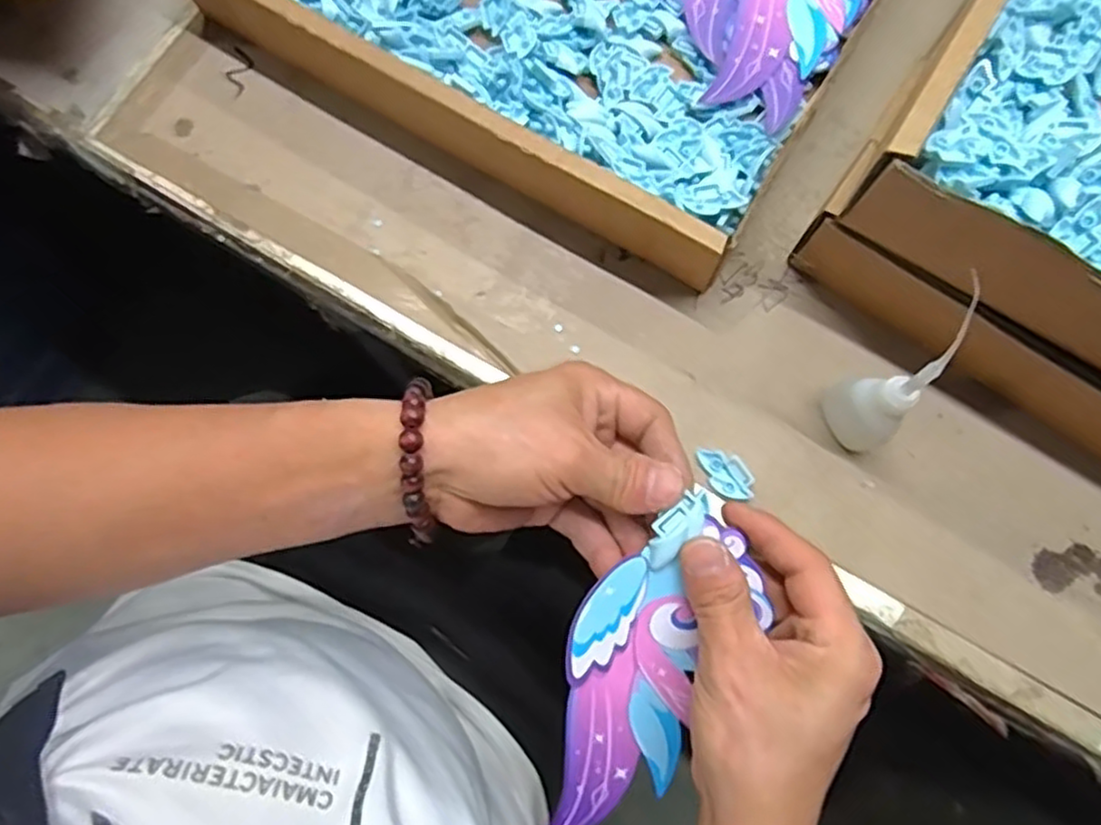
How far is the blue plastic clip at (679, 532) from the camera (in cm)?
29.1
